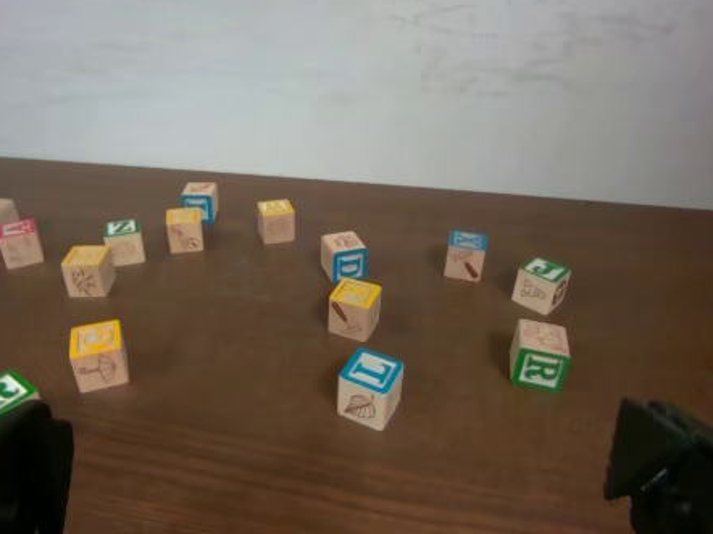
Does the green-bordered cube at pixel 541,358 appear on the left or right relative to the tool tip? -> right
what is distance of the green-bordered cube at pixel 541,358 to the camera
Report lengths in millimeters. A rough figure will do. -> 333 mm
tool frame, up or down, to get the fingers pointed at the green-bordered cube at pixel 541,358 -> down
